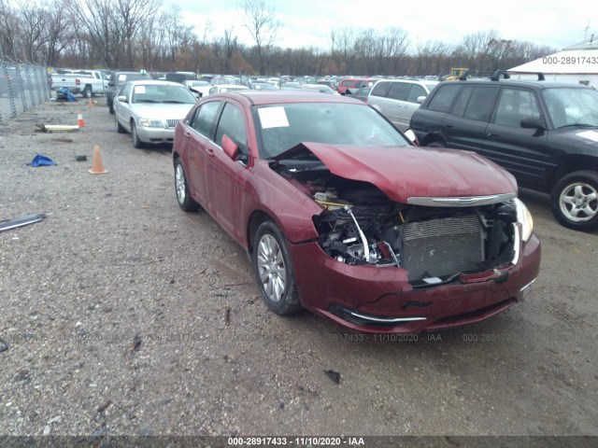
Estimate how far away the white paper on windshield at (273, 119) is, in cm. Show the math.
Edge pixels: (259, 117), (287, 118)
Real span: about 27.1 cm
Apparent span = sqrt((287 - 259)^2 + (118 - 117)^2) = 28 px
Focal length: about 430 px
Depth = focal length * real span / apparent span = 430 * 27.1 / 28 = 416.2 cm
